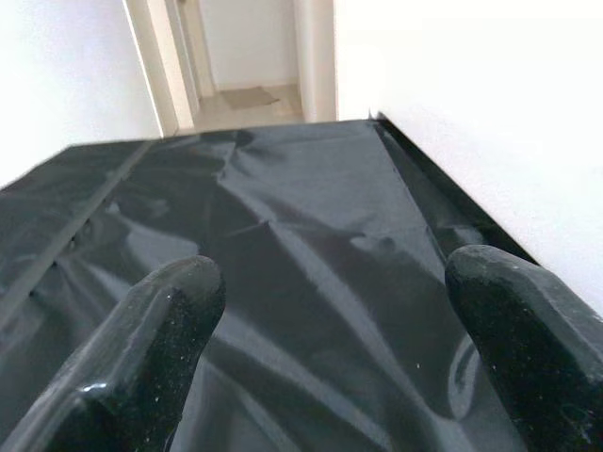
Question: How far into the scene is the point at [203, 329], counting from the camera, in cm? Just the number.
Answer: 8.5

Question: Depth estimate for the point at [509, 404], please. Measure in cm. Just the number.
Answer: 7.6

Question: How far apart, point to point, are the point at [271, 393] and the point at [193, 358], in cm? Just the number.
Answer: 12.3

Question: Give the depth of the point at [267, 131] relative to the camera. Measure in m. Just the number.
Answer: 0.540

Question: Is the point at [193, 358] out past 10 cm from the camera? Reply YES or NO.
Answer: NO

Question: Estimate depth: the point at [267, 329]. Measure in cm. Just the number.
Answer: 22.8

